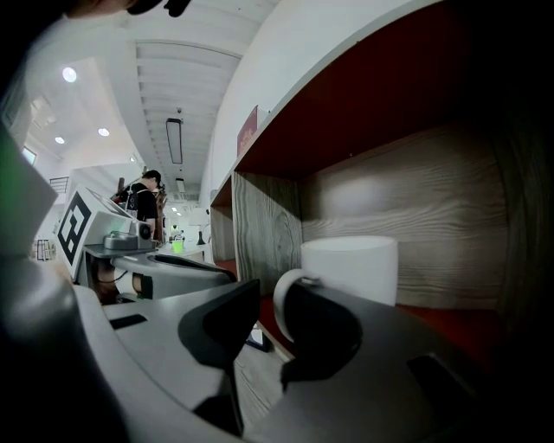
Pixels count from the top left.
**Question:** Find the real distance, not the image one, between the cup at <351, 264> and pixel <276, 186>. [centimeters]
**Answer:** About 18 cm.

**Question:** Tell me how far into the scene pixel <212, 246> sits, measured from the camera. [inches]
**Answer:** I'd say 17 in.

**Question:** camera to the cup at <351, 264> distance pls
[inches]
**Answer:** 3 in from the camera.

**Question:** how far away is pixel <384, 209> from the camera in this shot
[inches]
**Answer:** Maybe 5 in.

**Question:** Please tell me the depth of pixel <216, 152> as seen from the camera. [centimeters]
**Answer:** About 116 cm from the camera.

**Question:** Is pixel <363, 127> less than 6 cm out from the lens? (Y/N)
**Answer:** N.

